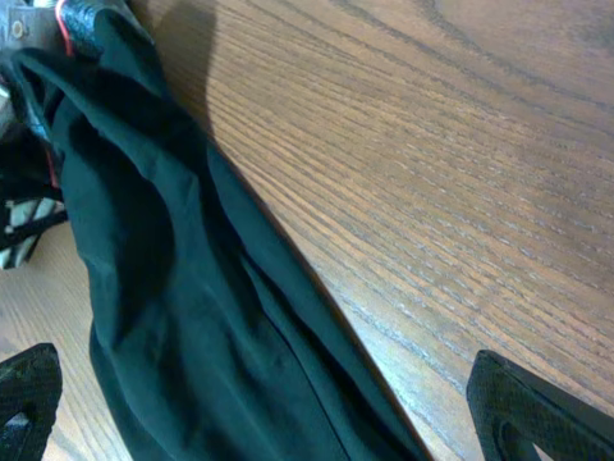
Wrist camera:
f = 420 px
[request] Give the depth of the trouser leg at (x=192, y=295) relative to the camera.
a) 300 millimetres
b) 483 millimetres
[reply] a) 300 millimetres
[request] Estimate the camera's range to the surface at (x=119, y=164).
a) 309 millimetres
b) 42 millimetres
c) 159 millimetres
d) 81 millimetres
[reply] a) 309 millimetres
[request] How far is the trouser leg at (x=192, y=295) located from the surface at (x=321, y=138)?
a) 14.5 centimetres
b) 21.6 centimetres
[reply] a) 14.5 centimetres
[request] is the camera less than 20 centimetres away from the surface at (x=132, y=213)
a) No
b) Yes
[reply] a) No
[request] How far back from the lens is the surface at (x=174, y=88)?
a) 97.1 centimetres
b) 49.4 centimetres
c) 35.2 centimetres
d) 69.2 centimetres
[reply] c) 35.2 centimetres
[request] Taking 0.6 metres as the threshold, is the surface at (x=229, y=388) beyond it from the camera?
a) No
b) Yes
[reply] a) No
